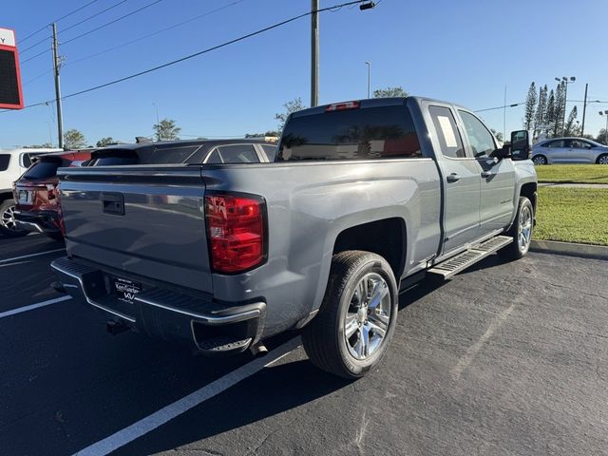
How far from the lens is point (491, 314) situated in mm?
4449

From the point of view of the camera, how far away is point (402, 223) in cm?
361

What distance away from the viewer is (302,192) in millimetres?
2699

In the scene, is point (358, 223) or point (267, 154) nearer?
point (358, 223)

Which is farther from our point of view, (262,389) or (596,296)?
(596,296)

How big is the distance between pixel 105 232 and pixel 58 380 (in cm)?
124

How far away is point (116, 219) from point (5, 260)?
5.75 metres

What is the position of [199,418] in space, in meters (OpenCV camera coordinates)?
(-0.66, 1.20, 2.89)

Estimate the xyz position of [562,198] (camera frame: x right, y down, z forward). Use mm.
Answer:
(6342, -733, 11211)

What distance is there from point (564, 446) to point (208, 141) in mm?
5817

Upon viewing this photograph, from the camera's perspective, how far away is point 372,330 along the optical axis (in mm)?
3467

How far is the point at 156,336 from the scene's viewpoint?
271cm

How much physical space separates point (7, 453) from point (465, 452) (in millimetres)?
2572

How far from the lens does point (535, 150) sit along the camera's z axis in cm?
2545

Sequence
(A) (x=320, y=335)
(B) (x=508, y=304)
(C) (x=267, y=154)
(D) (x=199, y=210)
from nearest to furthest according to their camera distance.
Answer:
(D) (x=199, y=210) < (A) (x=320, y=335) < (B) (x=508, y=304) < (C) (x=267, y=154)

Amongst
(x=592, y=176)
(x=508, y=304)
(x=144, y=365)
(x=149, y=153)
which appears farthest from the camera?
(x=592, y=176)

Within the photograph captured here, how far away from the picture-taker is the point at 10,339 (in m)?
4.20

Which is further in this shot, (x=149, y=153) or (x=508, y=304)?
(x=149, y=153)

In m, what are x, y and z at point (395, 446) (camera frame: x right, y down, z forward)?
(0.52, 1.23, 2.58)

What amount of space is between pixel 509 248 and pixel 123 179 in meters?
5.31

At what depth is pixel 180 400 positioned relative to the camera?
3111mm

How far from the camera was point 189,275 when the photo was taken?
2.63m

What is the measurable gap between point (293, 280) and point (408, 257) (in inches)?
54.4
